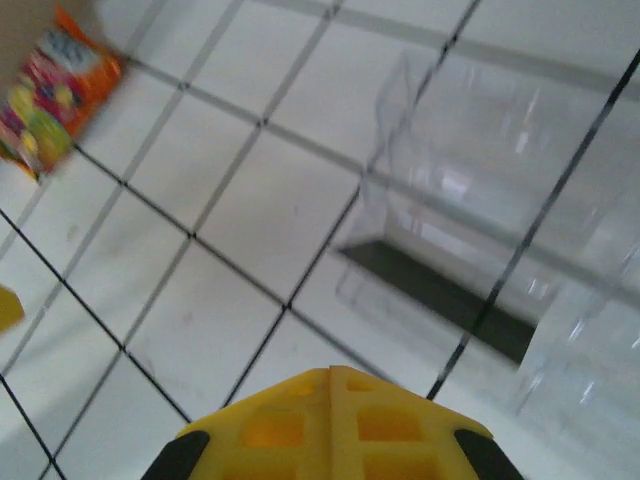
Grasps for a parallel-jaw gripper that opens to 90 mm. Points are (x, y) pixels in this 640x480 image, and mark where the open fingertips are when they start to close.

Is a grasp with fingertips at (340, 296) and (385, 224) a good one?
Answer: Yes

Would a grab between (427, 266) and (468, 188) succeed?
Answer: No

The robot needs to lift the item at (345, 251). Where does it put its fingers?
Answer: [[349, 284], [379, 254]]

